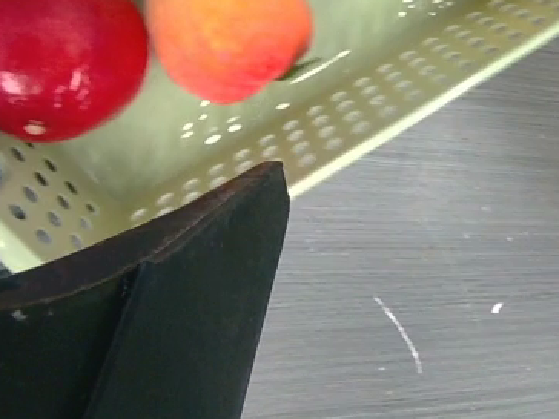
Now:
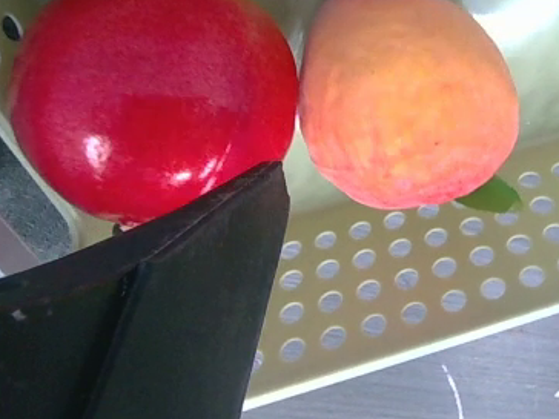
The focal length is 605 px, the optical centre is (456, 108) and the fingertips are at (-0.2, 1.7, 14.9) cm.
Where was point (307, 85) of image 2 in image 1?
[148, 17]
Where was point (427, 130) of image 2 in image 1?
[226, 12]
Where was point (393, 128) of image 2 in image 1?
[204, 17]
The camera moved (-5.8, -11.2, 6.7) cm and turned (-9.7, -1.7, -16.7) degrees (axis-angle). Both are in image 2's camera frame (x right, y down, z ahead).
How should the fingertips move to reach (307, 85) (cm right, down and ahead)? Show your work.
Same point in image 1: (148, 17)
Lens distortion: small
Without the rotation = (148, 17) rotated by (9.7, 1.7, 16.7) degrees = (210, -175)
Disparity in y = -175 - 85 = -260 px
Pixels from centre = -175 - 108 = -283 px
Depth = (focal length * move down - pixels from centre * move ahead) / disparity = (605 * (-11.2) - (-283) * 6.7) / (-260) = (-6776 - (-1896.1)) / (-260) = -4879.9 / (-260) = 18.8 cm
Right of the camera = (x - centre x) * depth / focal length = (307 - 456) * 18.8 / 605 = -4.6 cm
Down from the camera = (y - centre y) * depth / focal length = (85 - 108) * 18.8 / 605 = -0.7 cm
Offset = (right, down, depth) - fingertips = (-4.6, -0.7, 18.8) - (-0.2, 1.7, 14.9) = (-4.4, -2.4, 3.9) cm
Would closing now pinch that exact spot? no
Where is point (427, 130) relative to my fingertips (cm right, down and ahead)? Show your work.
Same point in image 1: (226, 12)
Lens distortion: small
Without the rotation = (226, 12) rotated by (9.7, 1.7, 16.7) degrees = (289, -157)
Disparity in y = -157 - 130 = -287 px
Pixels from centre = -157 - 108 = -265 px
Depth = (focal length * move down - pixels from centre * move ahead) / disparity = (605 * (-11.2) - (-265) * 6.7) / (-287) = (-6776 - (-1775.5)) / (-287) = -5000.5 / (-287) = 17.4 cm
Right of the camera = (x - centre x) * depth / focal length = (427 - 456) * 17.4 / 605 = -0.8 cm
Down from the camera = (y - centre y) * depth / focal length = (130 - 108) * 17.4 / 605 = 0.6 cm
Offset = (right, down, depth) - fingertips = (-0.8, 0.6, 17.4) - (-0.2, 1.7, 14.9) = (-0.6, -1.1, 2.5) cm
Would closing now pinch that exact spot? no
